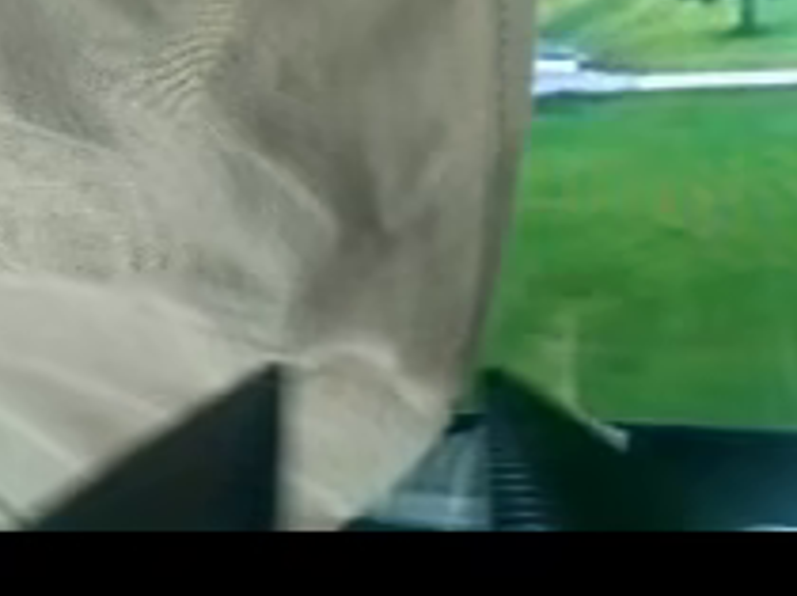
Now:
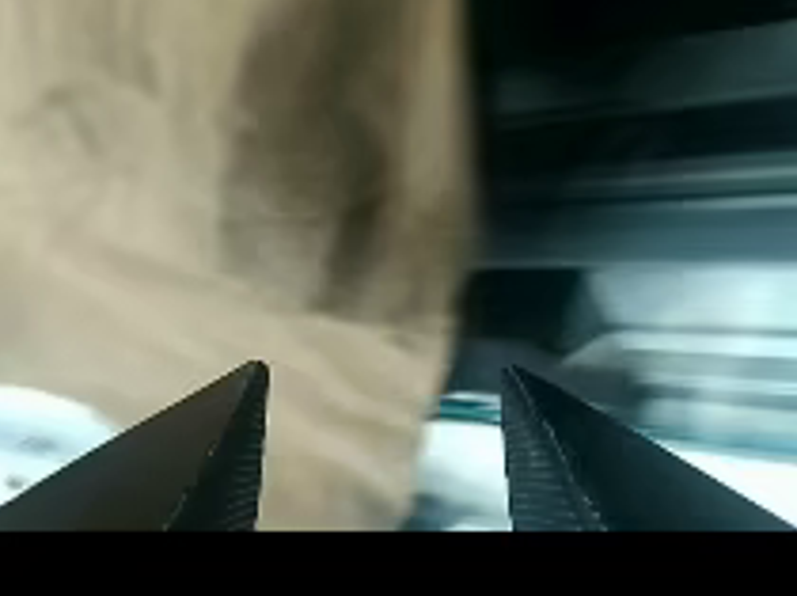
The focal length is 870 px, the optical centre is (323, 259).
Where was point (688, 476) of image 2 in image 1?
on the gripper
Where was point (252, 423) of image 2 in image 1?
on the gripper
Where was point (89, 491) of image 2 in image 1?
on the gripper
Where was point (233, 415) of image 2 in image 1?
on the gripper
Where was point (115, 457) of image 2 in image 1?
on the gripper
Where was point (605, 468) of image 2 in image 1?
on the gripper
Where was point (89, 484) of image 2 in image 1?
on the gripper
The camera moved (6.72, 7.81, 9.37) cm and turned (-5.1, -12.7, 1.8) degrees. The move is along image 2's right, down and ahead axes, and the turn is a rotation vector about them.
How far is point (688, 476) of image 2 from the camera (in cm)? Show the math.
Same point in image 1: it moves with the camera, so can't triangulate
Estimated depth ≈ 11.4 cm
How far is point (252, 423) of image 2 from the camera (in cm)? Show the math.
Same point in image 1: it moves with the camera, so can't triangulate
Estimated depth ≈ 14.8 cm
